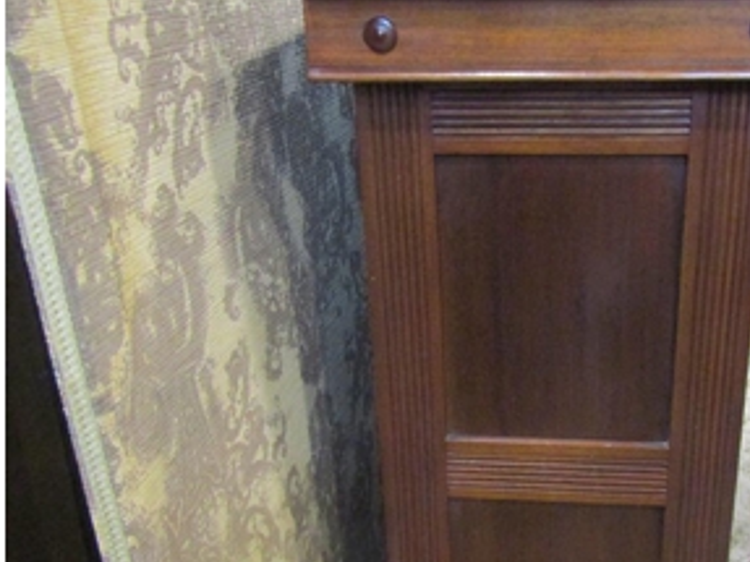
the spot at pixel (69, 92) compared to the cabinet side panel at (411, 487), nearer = The spot at pixel (69, 92)
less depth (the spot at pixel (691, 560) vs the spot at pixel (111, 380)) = The spot at pixel (111, 380)
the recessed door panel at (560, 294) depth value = 115.4cm
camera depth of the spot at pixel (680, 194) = 110.5cm
